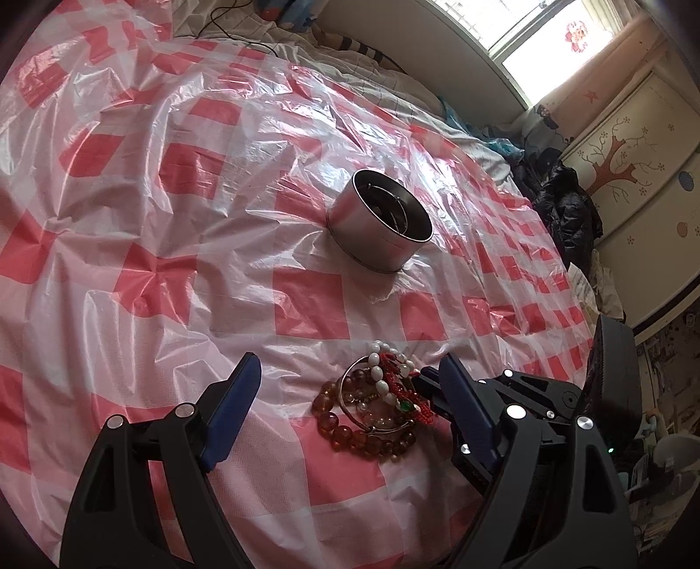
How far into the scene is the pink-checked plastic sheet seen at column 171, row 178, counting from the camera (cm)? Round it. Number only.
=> 17
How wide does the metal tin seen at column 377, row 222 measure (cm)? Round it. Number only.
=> 9
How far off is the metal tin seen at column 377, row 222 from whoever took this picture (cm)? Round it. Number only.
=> 22
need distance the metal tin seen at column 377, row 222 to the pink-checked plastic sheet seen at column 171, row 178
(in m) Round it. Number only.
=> 0.18
